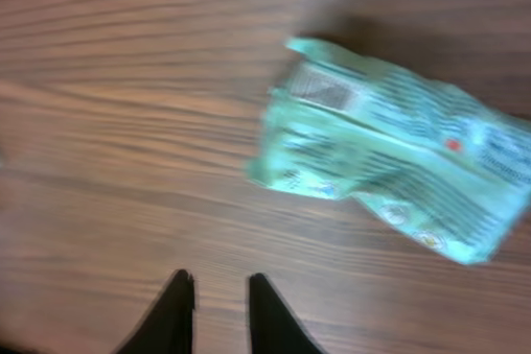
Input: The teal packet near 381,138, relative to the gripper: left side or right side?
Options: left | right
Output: right
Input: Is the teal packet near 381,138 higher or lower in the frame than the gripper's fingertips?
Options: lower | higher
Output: higher
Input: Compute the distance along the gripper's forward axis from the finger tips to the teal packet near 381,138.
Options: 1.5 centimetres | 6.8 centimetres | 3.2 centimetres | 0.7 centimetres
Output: 6.8 centimetres
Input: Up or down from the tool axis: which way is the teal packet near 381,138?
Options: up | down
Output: up
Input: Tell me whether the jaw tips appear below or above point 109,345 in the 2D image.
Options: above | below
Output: above
